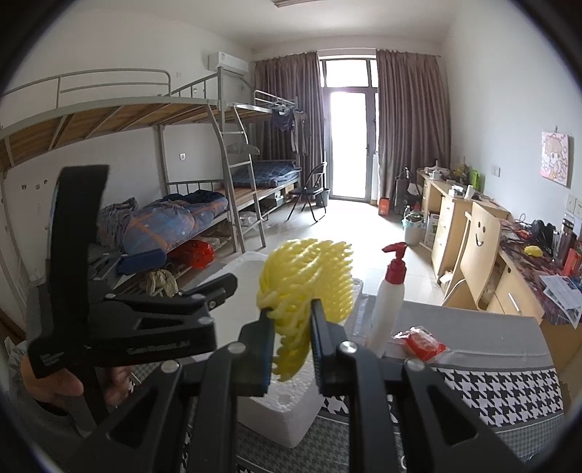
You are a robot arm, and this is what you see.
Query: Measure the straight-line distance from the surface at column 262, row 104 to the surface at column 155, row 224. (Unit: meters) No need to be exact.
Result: 2.1 m
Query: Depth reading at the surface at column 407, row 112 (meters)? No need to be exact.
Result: 2.6 m
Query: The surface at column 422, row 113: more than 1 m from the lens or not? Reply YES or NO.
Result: YES
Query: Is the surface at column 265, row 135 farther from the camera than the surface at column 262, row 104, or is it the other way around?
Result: the surface at column 265, row 135
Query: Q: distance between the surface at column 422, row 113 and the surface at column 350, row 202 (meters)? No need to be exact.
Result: 2.0 m
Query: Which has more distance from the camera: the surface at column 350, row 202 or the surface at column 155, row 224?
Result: the surface at column 350, row 202
